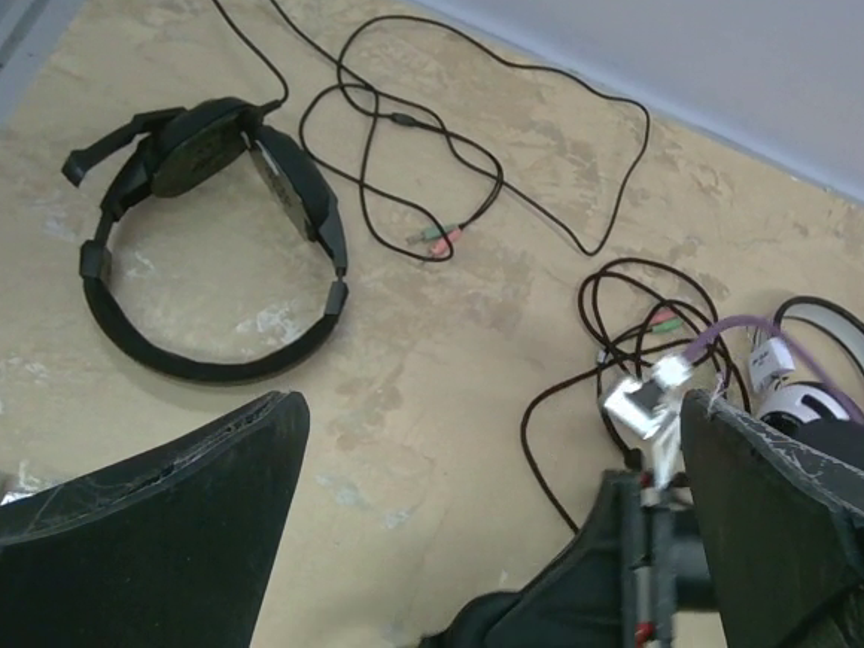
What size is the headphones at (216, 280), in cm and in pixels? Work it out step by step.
Actual span ~ 17.9 cm
Opposite edges: (184, 109), (236, 381)
Span in the image = sqrt((236 - 184)**2 + (381 - 109)**2) = 277 px
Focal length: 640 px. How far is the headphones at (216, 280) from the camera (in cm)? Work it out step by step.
Distance = focal length * actual span / span in the image = 640 * 17.9 / 277 = 41.4 cm
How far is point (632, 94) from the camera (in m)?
0.684
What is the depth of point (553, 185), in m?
0.596
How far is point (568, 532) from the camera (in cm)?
48.1
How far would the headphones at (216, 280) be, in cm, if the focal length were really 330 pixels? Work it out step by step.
Distance = focal length * actual span / span in the image = 330 * 17.9 / 277 = 21.3 cm
